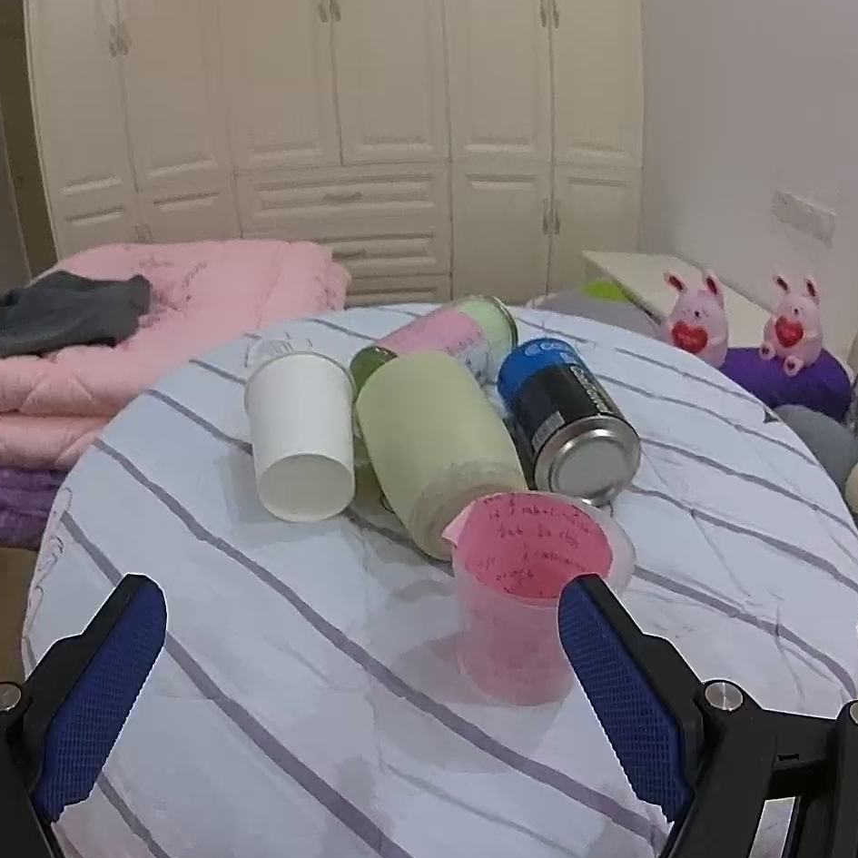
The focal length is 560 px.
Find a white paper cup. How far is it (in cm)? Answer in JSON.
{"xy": [298, 435], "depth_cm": 29.7}
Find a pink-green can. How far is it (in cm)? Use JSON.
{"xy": [443, 330], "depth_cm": 38.5}
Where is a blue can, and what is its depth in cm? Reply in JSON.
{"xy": [570, 412], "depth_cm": 28.9}
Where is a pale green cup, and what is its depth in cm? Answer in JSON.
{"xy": [438, 448], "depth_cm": 26.7}
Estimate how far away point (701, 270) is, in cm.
159.2
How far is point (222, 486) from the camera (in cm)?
34.6
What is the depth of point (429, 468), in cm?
26.1
